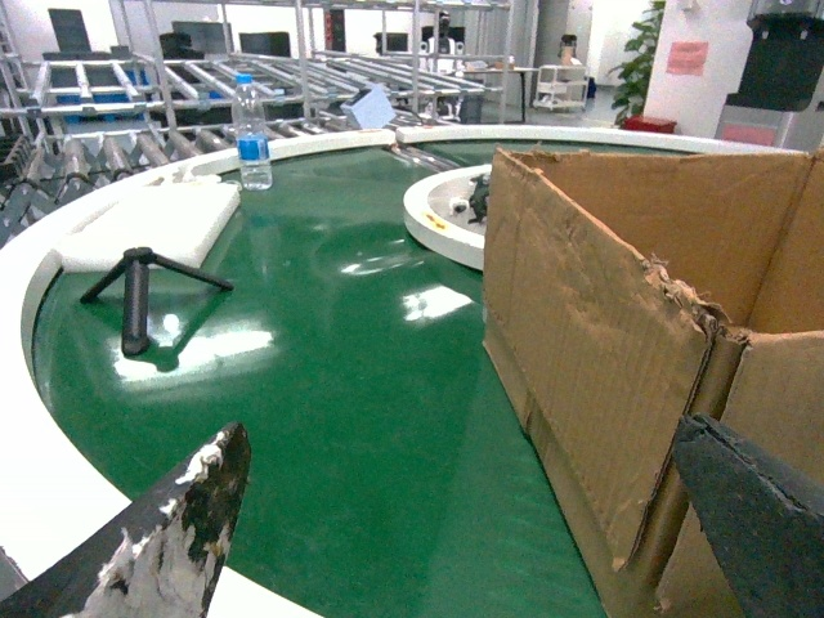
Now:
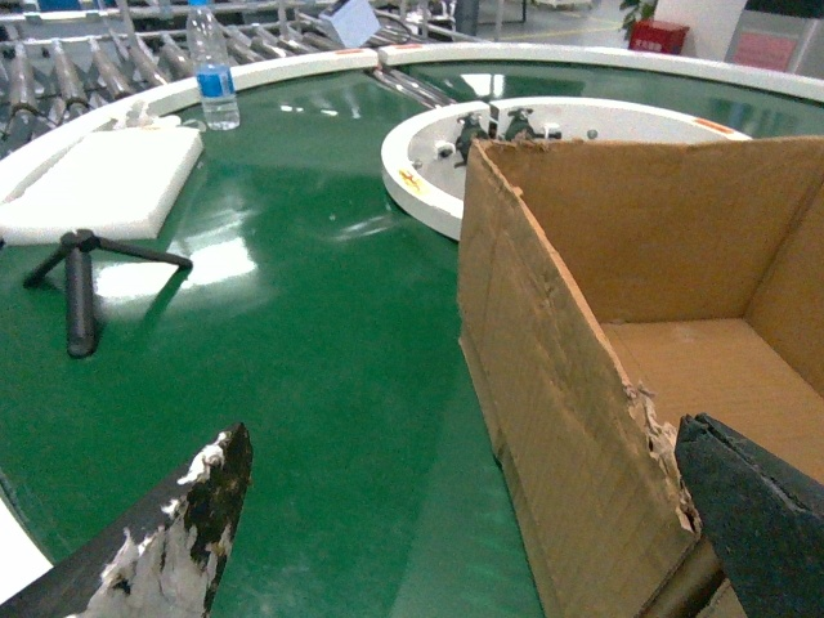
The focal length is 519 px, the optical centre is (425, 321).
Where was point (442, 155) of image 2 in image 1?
[457, 210]
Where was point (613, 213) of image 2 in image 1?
[619, 218]
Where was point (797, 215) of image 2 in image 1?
[784, 223]
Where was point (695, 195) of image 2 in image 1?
[691, 202]
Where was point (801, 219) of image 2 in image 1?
[788, 226]
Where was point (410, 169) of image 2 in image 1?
[430, 212]
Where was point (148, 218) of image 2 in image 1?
[194, 250]
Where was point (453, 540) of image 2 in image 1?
[488, 496]
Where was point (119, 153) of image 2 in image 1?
[167, 202]
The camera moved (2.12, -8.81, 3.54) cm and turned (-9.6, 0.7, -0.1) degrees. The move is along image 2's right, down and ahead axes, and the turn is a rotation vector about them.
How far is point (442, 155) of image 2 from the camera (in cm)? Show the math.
Match in image 1: (457, 210)
Lens distortion: small
Without the rotation = (457, 210) rotated by (9.6, -0.7, 0.1) degrees = (452, 115)
Shift in y = 115 - 155 = -40 px
Pixels from centre = 115 - 321 = -206 px
Depth = (focal length * move down - pixels from centre * move ahead) / shift = (519 * (-8.81) - (-206) * 3.54) / (-40) = (-4572.39 - (-729.24)) / (-40) = -3843.15 / (-40) = 96.1 cm
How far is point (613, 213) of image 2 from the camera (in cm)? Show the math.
Match in image 1: (619, 218)
Lens distortion: small
Without the rotation = (619, 218) rotated by (9.6, -0.7, 0.1) degrees = (621, 125)
Shift in y = 125 - 213 = -88 px
Pixels from centre = 125 - 321 = -196 px
Depth = (focal length * move down - pixels from centre * move ahead) / shift = (519 * (-8.81) - (-196) * 3.54) / (-88) = (-4572.39 - (-693.84)) / (-88) = -3878.55 / (-88) = 44.1 cm
